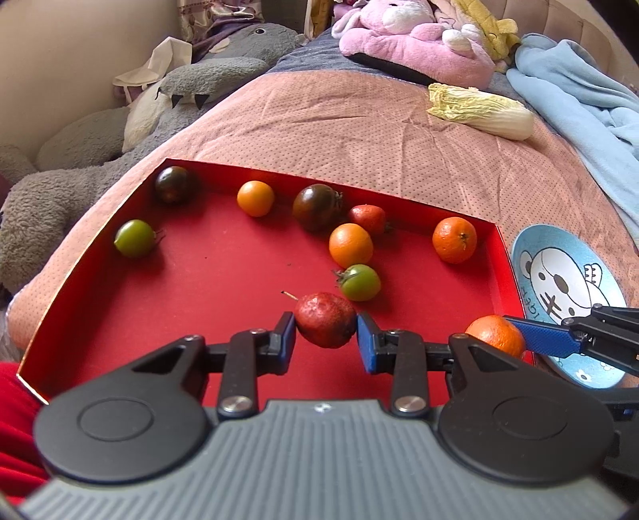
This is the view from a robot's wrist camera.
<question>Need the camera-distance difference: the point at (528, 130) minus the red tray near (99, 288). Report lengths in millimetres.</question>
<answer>Around 239 mm</answer>
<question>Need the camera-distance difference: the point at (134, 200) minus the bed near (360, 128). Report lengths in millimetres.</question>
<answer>Around -166 mm</answer>
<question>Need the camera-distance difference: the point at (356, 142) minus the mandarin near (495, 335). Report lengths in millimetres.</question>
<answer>Around 235 mm</answer>
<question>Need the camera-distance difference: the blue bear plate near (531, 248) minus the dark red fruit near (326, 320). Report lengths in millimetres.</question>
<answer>Around 130 mm</answer>
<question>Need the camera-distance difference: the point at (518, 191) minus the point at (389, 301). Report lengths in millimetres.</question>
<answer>Around 129 mm</answer>
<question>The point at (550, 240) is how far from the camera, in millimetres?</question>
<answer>Around 281 mm</answer>
